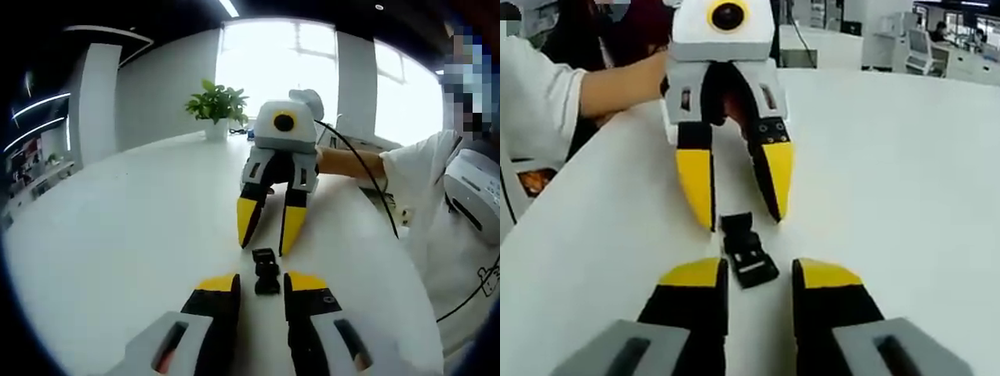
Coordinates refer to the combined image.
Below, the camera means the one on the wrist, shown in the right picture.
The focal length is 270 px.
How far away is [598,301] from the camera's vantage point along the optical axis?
11.7cm

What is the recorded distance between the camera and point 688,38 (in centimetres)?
15.0

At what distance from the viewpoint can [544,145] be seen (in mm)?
314

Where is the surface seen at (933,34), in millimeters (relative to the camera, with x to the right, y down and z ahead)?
(3809, -2993, 3862)

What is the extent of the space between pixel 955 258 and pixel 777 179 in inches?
5.06

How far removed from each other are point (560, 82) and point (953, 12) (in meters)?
6.147

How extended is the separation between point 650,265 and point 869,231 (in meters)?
0.132

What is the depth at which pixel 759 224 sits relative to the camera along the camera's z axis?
0.169 m

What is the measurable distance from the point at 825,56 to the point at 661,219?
205.3 cm

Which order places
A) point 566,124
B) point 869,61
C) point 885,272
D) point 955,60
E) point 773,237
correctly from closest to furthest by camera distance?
1. point 885,272
2. point 773,237
3. point 566,124
4. point 955,60
5. point 869,61

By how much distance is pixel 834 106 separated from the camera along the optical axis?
345 mm

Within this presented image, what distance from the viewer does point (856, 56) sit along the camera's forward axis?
71.25 inches

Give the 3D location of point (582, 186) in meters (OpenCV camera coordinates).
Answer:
(-0.146, 0.004, 0.202)

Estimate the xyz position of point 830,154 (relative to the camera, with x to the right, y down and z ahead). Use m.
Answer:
(0.074, -0.030, 0.236)

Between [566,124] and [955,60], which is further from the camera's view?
[955,60]

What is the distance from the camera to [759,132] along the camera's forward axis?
17.6 centimetres

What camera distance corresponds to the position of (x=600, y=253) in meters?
0.145

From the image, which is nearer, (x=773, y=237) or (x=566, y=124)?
(x=773, y=237)

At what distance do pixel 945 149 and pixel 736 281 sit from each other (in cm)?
25.6

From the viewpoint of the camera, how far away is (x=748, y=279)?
0.130 meters

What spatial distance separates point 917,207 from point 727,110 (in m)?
0.171

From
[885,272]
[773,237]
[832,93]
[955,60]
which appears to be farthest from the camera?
[955,60]
